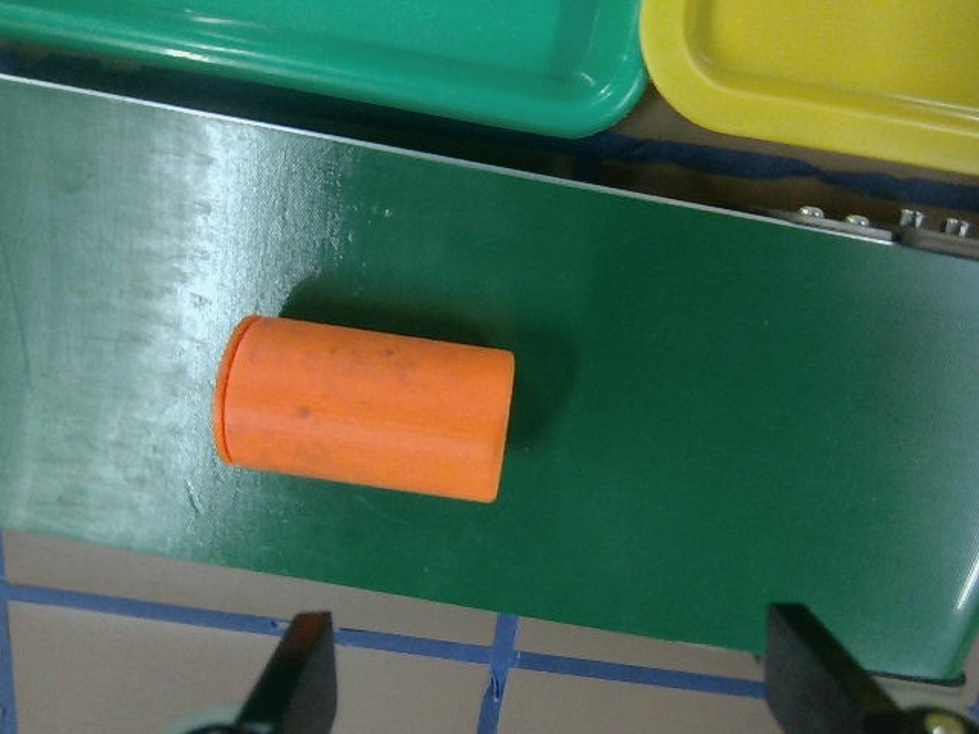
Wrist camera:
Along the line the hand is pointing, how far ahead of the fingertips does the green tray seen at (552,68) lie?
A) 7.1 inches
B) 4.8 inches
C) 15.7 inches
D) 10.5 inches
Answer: B) 4.8 inches
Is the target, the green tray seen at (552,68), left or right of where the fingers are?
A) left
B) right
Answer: B) right
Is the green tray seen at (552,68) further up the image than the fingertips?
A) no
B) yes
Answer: B) yes
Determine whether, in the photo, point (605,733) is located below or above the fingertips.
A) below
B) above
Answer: A) below
